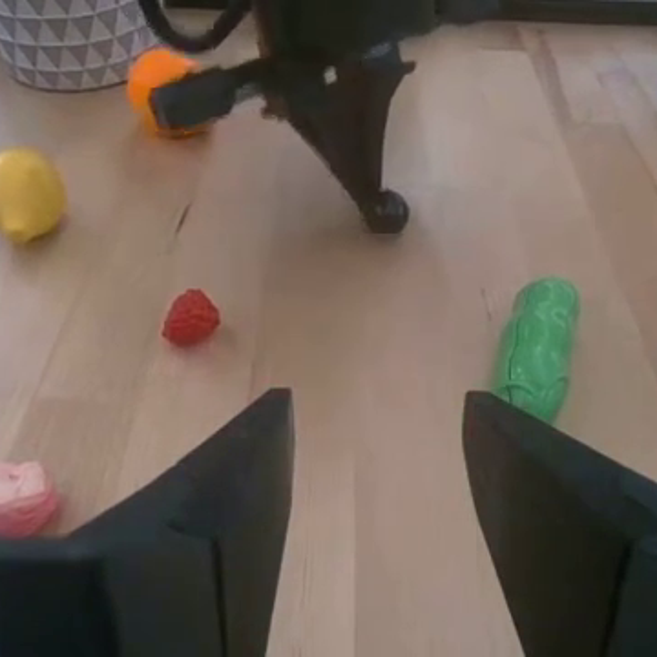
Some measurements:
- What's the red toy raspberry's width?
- about 2.6 cm
